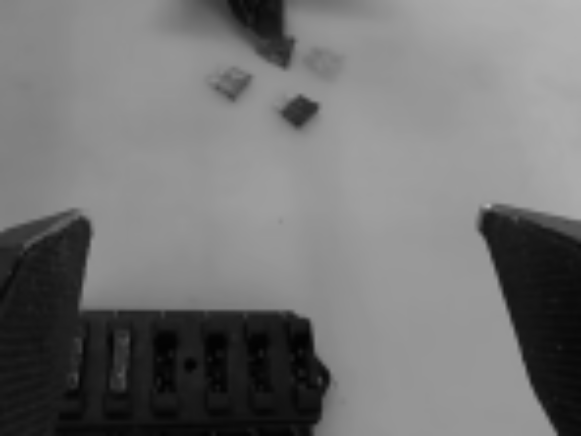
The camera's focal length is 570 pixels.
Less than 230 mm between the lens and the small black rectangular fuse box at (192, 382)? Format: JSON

{"estimate": true}

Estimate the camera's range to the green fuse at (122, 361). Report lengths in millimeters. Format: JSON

{"estimate_mm": 181}

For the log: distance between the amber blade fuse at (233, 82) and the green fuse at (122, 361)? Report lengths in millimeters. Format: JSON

{"estimate_mm": 148}

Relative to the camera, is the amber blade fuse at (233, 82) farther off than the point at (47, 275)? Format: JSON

{"estimate": true}

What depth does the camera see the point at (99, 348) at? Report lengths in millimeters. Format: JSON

{"estimate_mm": 183}

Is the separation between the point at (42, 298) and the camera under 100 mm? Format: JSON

{"estimate": true}

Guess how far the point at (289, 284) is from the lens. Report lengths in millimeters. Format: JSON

{"estimate_mm": 234}

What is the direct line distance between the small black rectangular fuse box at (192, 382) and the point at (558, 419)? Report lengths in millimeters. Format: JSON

{"estimate_mm": 123}

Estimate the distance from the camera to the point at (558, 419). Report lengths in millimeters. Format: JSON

{"estimate_mm": 87}

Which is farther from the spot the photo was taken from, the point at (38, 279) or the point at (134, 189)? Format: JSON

{"estimate": "point at (134, 189)"}

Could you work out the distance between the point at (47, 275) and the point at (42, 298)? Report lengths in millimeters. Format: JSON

{"estimate_mm": 4}

